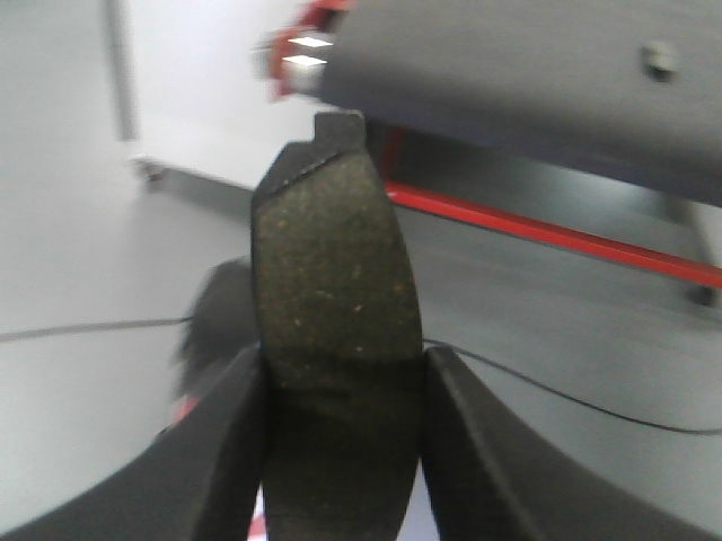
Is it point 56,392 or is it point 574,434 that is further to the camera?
point 574,434

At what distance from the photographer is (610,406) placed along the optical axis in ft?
4.375

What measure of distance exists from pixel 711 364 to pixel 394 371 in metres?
1.675

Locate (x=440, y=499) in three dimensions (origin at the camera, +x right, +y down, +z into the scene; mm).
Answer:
(17, 47, 104)

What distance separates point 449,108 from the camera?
712 millimetres

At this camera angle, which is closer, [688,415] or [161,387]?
[161,387]

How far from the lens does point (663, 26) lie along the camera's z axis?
0.832 m

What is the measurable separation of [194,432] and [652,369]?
1.598 metres

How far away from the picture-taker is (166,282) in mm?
1174

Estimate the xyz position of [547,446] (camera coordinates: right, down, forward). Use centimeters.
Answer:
(2.8, 2.9, 8.0)

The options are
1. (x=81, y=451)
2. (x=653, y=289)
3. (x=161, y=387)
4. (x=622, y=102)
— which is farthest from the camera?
(x=653, y=289)

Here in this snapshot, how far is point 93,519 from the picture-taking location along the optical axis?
0.061 metres

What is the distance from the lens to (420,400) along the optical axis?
11.6 cm

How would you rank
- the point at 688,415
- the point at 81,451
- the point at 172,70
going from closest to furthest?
the point at 81,451
the point at 172,70
the point at 688,415

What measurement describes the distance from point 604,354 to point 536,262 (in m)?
0.334

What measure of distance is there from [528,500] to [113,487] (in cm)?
5.0

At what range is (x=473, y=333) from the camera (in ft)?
4.711

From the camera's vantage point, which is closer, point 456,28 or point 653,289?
point 456,28

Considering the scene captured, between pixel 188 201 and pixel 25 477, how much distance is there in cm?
67.1

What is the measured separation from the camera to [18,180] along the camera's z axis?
4.337 ft

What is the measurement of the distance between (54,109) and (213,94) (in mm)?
652

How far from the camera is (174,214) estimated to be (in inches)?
51.68

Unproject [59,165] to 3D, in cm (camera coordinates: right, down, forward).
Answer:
(-70.7, -19.8, 137.8)
